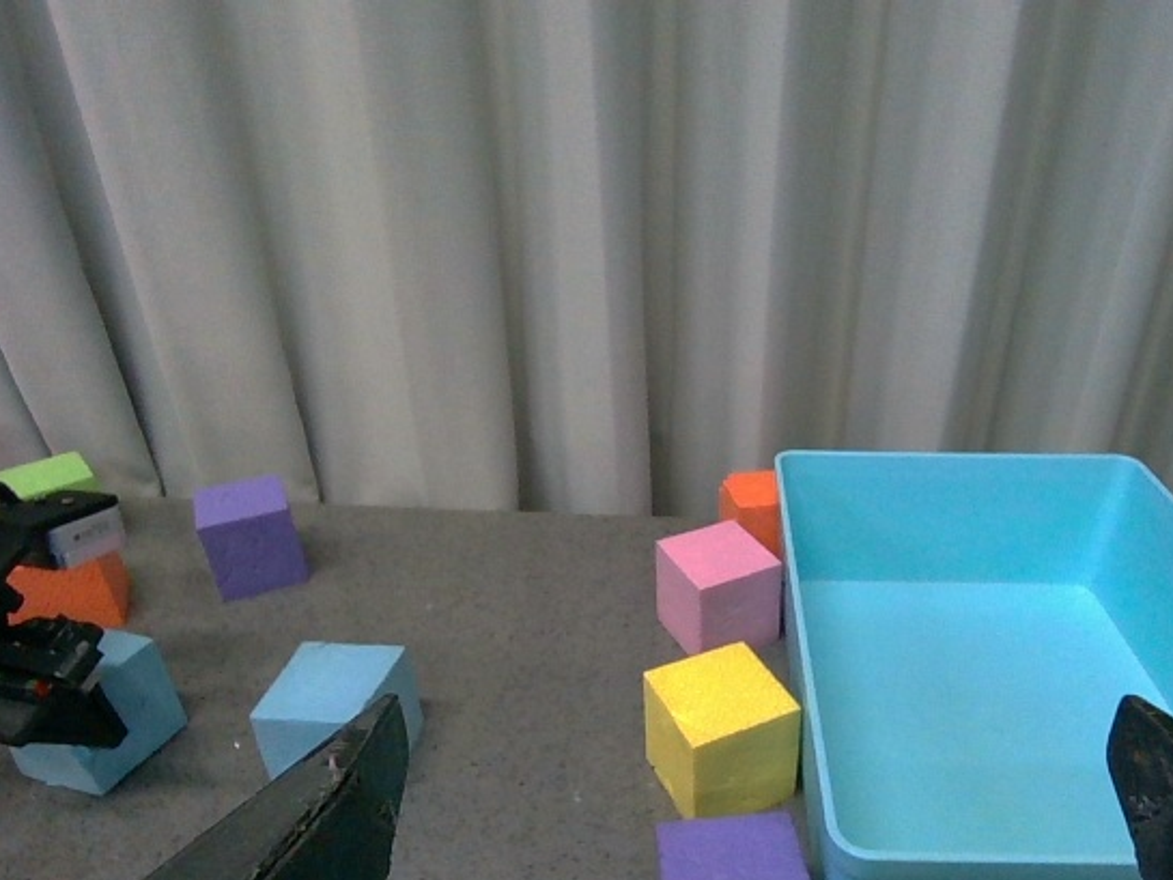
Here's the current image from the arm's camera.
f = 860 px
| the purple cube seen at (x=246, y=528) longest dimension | 3 in |
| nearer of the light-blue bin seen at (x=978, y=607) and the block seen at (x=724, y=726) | the block |
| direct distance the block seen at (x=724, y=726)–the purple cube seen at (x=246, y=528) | 15 in |
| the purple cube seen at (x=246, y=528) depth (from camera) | 23 in |
